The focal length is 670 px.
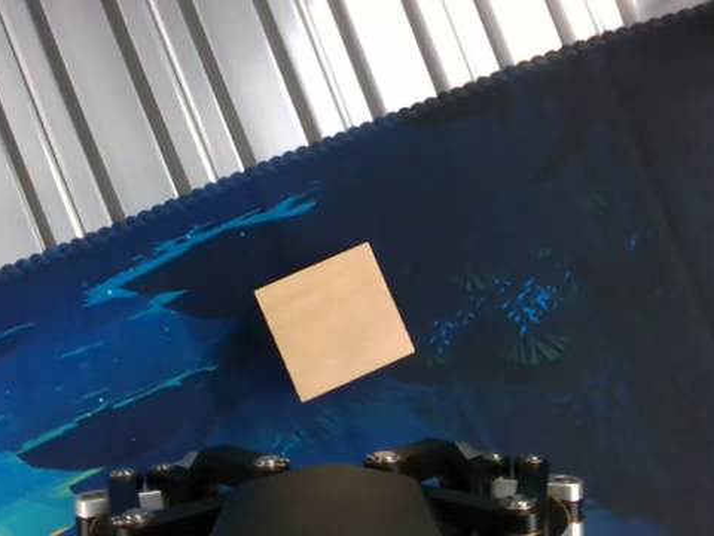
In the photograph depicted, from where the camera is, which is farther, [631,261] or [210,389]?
[631,261]

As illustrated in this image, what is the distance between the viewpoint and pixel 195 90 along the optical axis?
15.35 inches

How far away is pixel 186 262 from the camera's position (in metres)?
0.38

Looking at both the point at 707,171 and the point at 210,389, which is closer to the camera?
the point at 210,389

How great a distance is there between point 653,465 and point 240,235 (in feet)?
0.92

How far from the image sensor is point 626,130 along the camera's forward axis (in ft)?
1.35

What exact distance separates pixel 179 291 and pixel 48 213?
0.09m

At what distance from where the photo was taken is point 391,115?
15.74 inches

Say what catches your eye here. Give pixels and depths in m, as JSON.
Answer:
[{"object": "ribbed metal desk", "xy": [45, 134], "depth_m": 0.381}, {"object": "printed cloth", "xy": [594, 224], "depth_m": 0.408}]

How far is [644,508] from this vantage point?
0.40 m

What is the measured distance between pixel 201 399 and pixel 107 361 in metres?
0.06

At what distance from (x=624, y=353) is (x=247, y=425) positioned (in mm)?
226

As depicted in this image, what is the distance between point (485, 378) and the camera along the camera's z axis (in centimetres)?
39.8

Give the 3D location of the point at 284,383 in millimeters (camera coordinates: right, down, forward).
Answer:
(-42, 67, 387)

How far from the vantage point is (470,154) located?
1.322ft

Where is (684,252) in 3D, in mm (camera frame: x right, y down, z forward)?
(196, -9, 413)

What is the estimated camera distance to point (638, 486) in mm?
403
